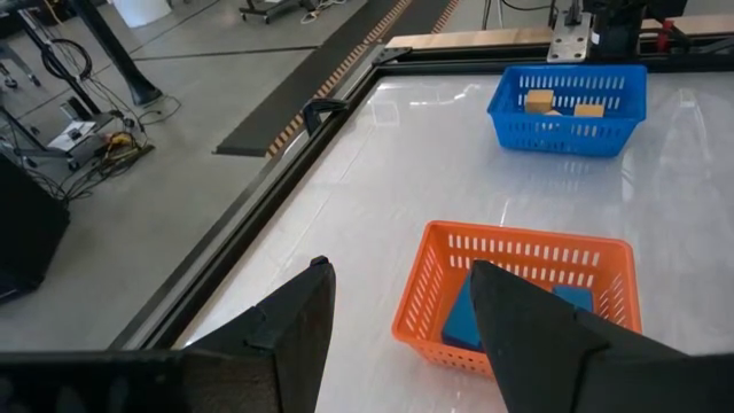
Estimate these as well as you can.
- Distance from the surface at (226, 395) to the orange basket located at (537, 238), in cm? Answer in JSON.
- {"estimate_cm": 29.7}
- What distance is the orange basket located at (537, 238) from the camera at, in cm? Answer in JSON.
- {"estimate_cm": 29.9}
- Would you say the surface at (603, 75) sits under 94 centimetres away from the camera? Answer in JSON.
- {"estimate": true}
